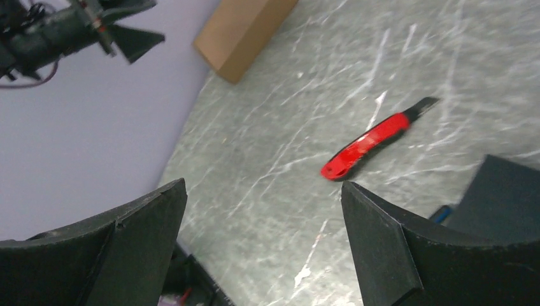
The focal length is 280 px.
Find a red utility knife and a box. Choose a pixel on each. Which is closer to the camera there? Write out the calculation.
Red utility knife: pixel (338, 170), depth ≈ 40.7 cm
Box: pixel (242, 25), depth ≈ 60.5 cm
Comparison: 40.7 < 60.5
Closer to the camera: red utility knife
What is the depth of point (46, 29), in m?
0.38
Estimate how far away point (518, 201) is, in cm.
27.3
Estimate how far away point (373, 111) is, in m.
0.42
